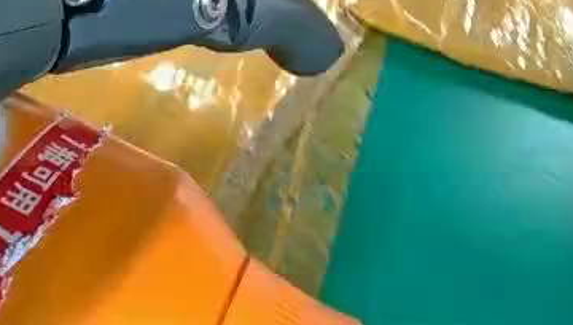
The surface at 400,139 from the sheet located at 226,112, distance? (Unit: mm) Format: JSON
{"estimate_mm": 51}

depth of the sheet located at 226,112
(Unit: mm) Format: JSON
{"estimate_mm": 194}

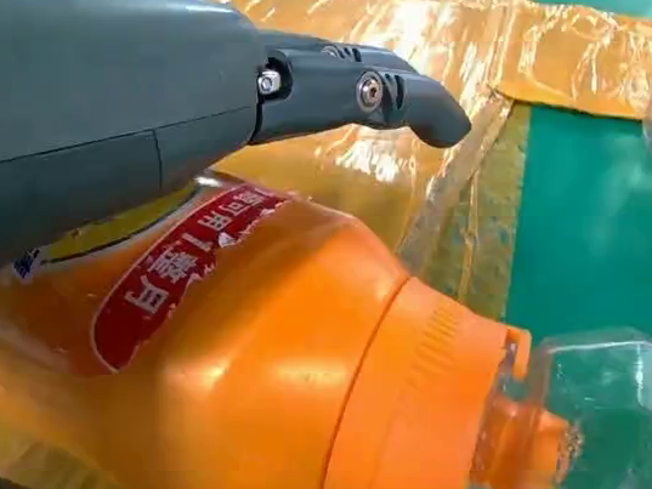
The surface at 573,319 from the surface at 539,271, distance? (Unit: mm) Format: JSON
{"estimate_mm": 20}

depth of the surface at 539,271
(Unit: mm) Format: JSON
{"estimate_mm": 166}

